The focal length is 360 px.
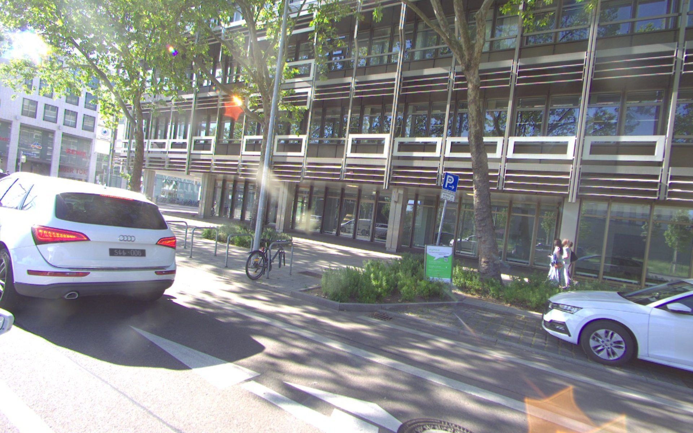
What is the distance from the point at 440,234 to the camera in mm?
23273

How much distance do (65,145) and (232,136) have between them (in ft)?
178

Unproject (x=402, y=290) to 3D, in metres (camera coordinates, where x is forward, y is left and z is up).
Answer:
(8.40, -1.28, -1.47)

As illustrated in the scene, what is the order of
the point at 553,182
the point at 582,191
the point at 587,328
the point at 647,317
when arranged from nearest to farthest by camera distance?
the point at 647,317, the point at 587,328, the point at 582,191, the point at 553,182

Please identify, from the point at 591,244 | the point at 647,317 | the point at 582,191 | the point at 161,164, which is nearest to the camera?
the point at 647,317

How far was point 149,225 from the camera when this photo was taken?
4.85m

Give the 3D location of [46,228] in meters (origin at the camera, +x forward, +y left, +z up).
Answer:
(3.92, 3.33, -0.03)

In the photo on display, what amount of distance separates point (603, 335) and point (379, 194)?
16.7m

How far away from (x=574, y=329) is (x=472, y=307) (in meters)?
2.70

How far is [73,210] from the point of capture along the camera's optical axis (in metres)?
4.23

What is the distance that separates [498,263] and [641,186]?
718 centimetres

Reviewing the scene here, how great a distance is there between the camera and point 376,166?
17.1m

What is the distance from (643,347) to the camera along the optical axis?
5271 millimetres

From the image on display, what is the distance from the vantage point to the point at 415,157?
17207mm

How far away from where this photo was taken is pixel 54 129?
56189 mm

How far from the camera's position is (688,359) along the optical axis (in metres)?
5.00

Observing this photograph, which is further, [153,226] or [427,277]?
[427,277]

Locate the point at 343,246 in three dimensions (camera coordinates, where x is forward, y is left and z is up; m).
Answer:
(18.42, 0.25, -1.00)

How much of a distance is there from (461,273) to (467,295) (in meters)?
1.06

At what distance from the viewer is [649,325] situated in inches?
207

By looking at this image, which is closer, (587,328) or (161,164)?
(587,328)

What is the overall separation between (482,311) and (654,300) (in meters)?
3.18

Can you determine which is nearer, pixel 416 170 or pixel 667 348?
pixel 667 348
